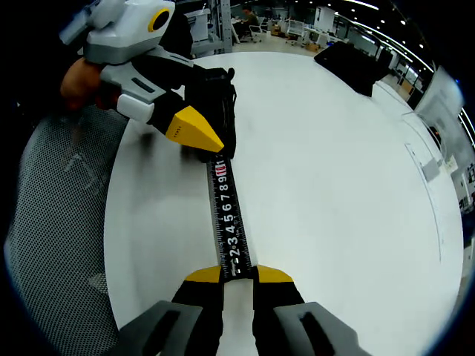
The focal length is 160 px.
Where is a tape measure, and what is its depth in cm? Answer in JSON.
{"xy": [230, 235], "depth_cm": 11.5}
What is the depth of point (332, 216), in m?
0.138
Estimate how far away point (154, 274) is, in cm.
12.1
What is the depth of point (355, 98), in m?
0.243
